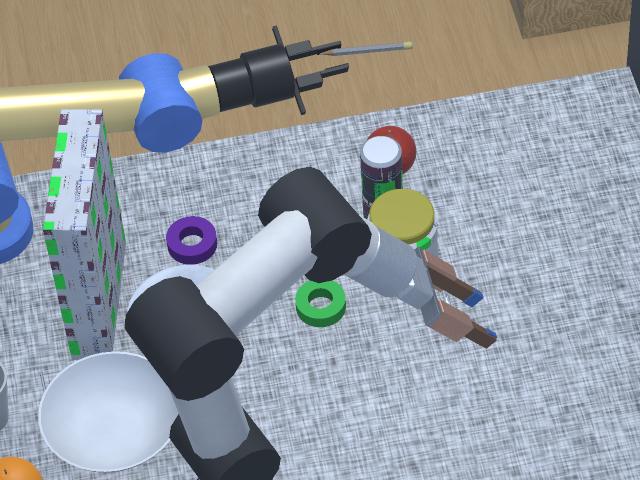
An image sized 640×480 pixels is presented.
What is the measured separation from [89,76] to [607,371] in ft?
5.378

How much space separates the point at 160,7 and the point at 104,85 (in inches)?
57.00

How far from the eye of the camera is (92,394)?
2.974m

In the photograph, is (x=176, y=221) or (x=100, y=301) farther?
(x=176, y=221)

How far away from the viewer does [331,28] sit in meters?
4.386

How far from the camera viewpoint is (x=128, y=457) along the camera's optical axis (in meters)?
2.921

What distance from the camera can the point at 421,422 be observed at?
2939 millimetres

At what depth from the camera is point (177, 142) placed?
120.21 inches

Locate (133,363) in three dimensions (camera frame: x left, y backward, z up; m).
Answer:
(0.232, -2.969, -0.154)

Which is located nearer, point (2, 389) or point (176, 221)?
point (2, 389)

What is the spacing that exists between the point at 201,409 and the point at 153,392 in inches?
14.65

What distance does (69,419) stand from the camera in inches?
116.25

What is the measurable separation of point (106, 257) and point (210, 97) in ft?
0.819

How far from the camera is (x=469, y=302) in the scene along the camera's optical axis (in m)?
2.898

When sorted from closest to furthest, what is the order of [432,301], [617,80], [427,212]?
[432,301], [427,212], [617,80]

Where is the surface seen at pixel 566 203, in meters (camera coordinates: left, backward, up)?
(-0.324, -3.140, 0.048)

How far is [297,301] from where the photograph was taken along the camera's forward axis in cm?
303.8
